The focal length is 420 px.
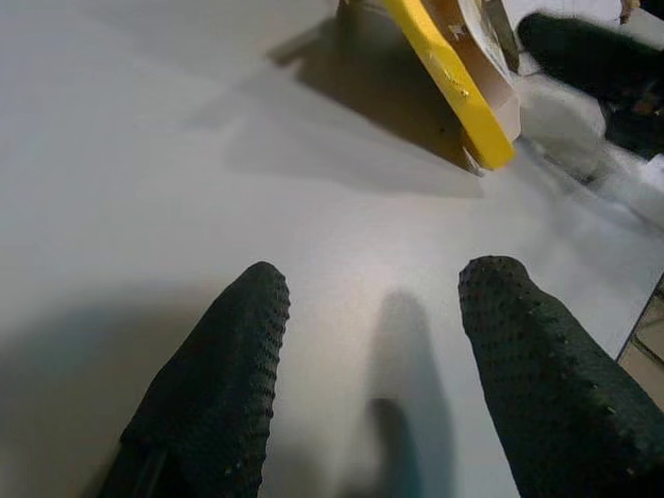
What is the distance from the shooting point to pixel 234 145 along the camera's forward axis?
0.463 feet

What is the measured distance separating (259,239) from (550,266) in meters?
0.11

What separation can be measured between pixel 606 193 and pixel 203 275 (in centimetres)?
20.3

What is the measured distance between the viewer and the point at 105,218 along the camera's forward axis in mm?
111

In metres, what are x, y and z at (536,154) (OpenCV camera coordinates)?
(0.100, -0.047, 0.212)

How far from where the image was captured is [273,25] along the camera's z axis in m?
0.20

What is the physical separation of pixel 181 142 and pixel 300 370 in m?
0.08

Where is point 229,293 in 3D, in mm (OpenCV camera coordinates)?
(-20, 8, 78)

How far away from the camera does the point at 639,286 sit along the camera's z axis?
175 millimetres

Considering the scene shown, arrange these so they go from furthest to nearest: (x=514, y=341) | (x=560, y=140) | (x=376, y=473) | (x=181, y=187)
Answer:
1. (x=560, y=140)
2. (x=181, y=187)
3. (x=376, y=473)
4. (x=514, y=341)

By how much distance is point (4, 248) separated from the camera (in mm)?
98

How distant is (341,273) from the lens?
126 millimetres

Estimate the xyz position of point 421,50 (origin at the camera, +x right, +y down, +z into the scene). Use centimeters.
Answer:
(3.1, -7.3, 15.7)

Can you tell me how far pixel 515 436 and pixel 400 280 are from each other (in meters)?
0.06

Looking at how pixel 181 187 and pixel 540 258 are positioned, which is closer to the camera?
pixel 181 187

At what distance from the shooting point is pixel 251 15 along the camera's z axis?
20.4 cm

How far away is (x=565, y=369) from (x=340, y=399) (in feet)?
0.18

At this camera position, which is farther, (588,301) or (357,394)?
(588,301)

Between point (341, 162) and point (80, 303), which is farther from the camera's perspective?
point (341, 162)

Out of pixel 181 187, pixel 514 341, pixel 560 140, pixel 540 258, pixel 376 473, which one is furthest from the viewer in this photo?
pixel 560 140

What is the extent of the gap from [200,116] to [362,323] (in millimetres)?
89

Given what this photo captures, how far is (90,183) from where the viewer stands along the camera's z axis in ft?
0.38

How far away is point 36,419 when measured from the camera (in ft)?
0.26
